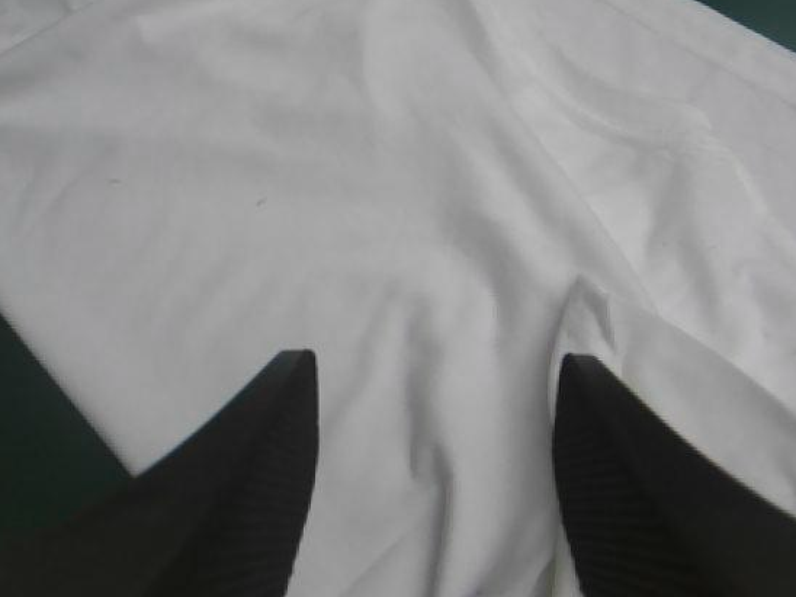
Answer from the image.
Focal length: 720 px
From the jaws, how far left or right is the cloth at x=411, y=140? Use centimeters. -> From here, 1.0 centimeters left.
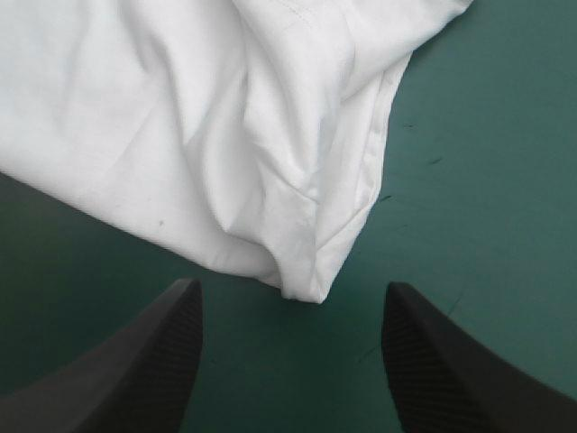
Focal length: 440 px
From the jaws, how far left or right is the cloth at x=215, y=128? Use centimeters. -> From here, 3.8 centimeters left.
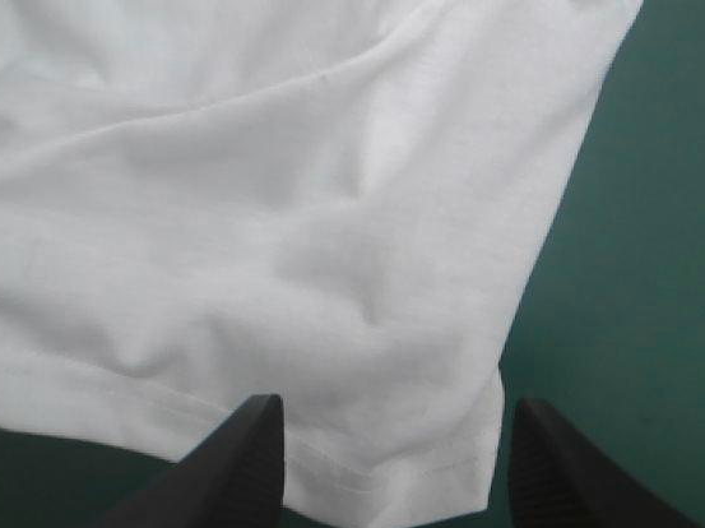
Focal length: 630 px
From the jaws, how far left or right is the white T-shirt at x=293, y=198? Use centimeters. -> From here, 3.0 centimeters left.
